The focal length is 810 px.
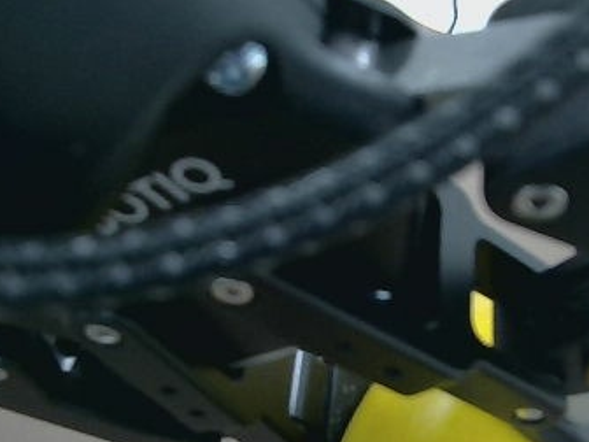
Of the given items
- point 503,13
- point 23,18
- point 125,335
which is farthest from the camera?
point 125,335

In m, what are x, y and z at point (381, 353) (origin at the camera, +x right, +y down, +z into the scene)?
(0.012, 0.019, 0.115)

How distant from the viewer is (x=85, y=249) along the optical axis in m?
0.077

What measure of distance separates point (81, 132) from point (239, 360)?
0.063 metres

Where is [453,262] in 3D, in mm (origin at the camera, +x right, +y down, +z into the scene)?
(24, 6, 122)

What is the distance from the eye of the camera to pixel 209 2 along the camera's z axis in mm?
78

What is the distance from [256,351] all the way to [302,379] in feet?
0.099

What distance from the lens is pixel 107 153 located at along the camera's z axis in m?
0.081

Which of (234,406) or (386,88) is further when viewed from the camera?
(234,406)

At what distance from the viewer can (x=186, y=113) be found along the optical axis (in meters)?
0.085

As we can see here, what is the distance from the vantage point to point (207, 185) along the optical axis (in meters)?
0.094

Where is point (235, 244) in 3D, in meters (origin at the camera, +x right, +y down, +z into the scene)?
(-0.006, 0.002, 0.078)

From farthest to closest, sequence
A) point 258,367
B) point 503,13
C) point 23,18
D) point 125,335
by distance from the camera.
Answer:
point 258,367 > point 125,335 > point 503,13 > point 23,18

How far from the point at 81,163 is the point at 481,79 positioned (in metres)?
0.040

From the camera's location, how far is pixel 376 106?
0.279 ft

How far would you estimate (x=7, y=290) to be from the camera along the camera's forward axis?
76 mm

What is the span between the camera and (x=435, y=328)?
0.383 feet

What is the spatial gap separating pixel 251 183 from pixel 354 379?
78 mm

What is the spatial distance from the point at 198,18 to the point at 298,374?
9.4 cm

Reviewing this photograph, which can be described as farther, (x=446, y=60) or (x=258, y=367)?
(x=258, y=367)

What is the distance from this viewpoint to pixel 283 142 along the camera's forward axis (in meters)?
0.088

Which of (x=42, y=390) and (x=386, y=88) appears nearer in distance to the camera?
(x=386, y=88)

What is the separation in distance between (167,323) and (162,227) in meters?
0.049
